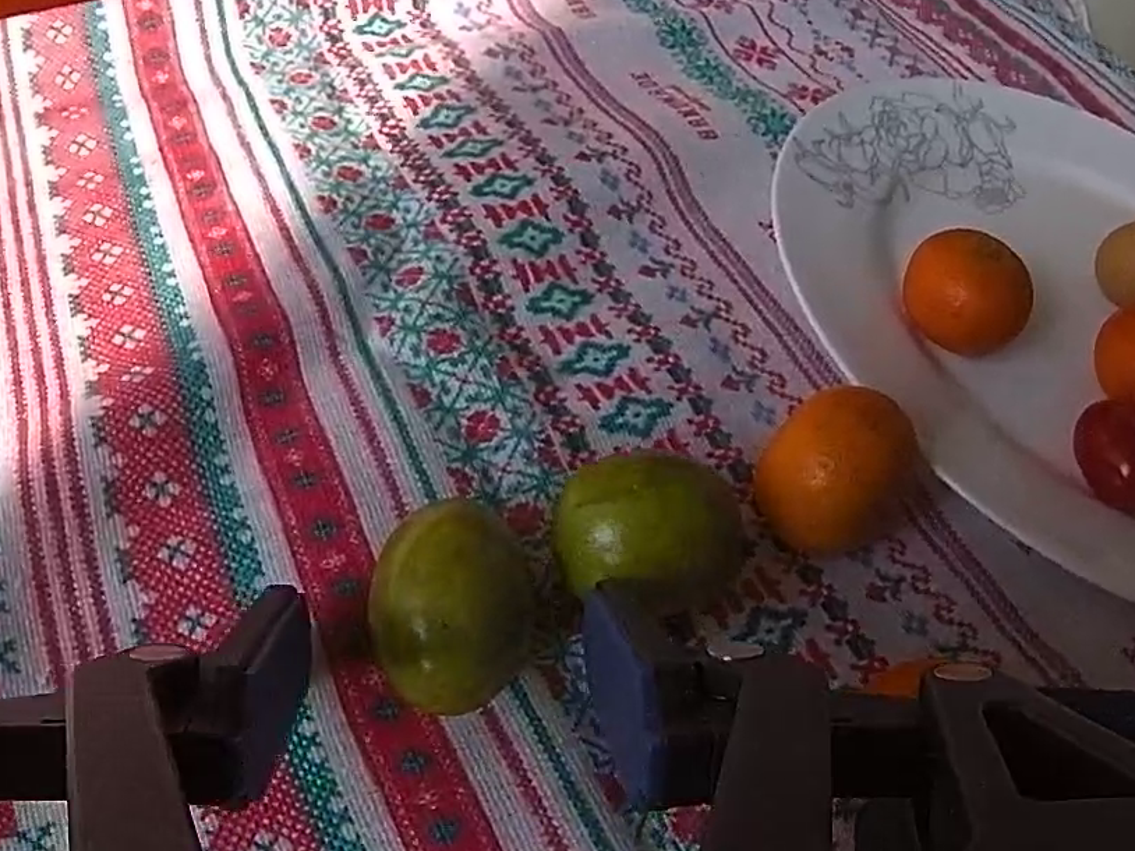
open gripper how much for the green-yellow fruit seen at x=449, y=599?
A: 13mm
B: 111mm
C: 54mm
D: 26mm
D
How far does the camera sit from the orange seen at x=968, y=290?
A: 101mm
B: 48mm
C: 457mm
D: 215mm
D
